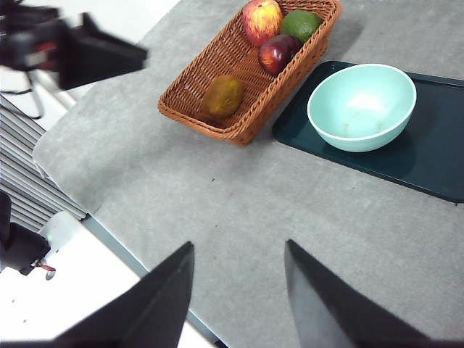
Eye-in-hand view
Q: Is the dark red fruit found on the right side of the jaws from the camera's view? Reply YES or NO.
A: YES
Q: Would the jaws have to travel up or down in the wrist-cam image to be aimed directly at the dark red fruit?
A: up
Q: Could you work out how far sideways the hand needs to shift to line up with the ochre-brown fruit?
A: 2.3cm to the left
